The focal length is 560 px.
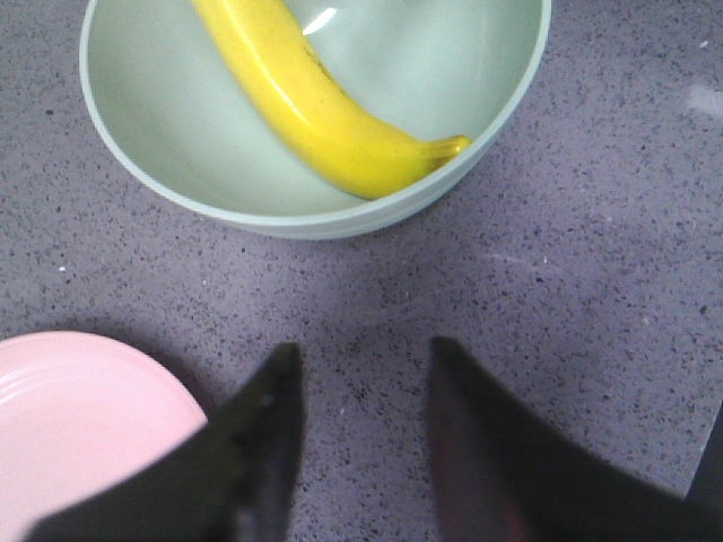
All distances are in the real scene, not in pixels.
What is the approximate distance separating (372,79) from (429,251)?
0.10m

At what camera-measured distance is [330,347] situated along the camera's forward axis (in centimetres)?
27.5

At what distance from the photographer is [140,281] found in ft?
0.97

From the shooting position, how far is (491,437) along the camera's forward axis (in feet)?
0.25

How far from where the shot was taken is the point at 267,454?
0.07 meters

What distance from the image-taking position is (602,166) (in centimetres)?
29.0

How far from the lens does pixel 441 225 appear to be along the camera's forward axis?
28.9 centimetres

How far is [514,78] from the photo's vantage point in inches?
8.53

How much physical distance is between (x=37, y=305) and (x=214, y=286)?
0.10 metres

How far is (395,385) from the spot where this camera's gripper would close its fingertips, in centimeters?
15.4

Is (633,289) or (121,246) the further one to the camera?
(121,246)

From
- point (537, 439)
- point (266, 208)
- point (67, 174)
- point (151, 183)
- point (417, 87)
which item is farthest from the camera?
point (67, 174)

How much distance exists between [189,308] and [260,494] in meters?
0.24

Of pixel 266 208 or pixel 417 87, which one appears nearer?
pixel 266 208

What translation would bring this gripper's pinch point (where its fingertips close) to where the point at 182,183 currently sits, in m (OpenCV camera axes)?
(-0.072, -0.059, 0.110)

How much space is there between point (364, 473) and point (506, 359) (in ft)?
0.28

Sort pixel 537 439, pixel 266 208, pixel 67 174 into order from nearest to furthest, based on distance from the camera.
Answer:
pixel 537 439, pixel 266 208, pixel 67 174

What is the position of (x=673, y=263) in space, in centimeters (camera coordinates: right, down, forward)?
(14.9, 0.7, 27.0)

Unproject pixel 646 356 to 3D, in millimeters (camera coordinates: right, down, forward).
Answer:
(130, 49, 257)

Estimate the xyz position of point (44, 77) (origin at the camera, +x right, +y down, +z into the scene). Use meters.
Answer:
(-0.197, -0.106, 0.349)

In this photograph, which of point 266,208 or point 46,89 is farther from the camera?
point 46,89

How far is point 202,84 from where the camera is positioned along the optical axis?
0.952ft

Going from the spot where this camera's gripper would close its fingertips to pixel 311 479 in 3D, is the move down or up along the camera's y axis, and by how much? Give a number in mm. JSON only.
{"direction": "down", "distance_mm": 73}

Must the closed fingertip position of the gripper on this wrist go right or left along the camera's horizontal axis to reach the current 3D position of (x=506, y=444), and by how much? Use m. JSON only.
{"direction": "right", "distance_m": 0.019}

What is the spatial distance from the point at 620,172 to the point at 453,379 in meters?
0.23

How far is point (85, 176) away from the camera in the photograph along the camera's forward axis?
321mm

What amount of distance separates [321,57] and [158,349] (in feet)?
0.60
